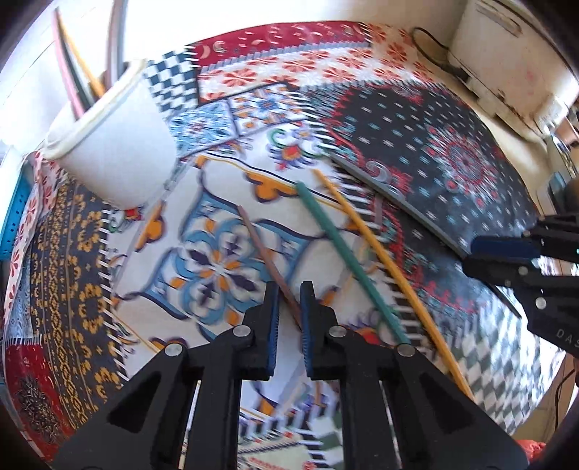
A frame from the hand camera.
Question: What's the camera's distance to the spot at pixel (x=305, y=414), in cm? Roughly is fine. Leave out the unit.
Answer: 10

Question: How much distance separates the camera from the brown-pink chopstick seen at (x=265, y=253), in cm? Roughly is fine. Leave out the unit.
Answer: 14

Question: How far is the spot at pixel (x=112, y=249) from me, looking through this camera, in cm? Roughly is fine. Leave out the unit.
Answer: 14

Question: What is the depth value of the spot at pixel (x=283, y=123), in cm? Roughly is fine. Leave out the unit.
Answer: 18

